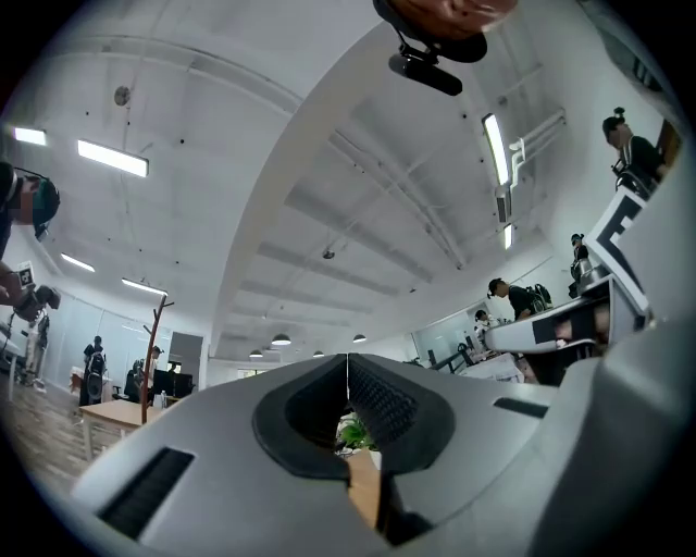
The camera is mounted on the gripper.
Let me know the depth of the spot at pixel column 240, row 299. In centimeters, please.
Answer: 449.9
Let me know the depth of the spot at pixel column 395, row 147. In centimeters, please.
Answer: 183.8
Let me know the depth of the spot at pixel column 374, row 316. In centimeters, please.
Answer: 701.4
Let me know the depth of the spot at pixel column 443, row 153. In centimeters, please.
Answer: 192.5
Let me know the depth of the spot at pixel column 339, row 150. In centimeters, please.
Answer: 173.3
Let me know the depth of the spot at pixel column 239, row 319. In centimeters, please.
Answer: 525.6
